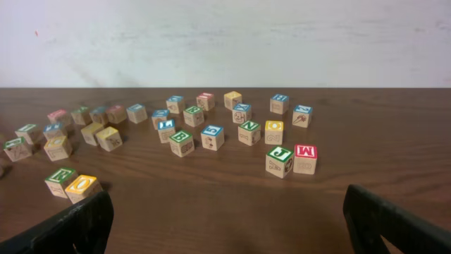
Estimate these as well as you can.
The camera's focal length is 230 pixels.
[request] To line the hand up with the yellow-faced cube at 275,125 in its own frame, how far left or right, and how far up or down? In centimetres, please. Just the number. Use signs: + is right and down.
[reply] +8.7, +9.2
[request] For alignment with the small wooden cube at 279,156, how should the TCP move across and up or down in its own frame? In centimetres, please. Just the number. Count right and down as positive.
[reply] +7.8, +10.2
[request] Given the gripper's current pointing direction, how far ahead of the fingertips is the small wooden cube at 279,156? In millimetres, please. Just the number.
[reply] 206
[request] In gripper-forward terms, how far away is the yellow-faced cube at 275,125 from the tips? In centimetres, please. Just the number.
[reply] 28.6
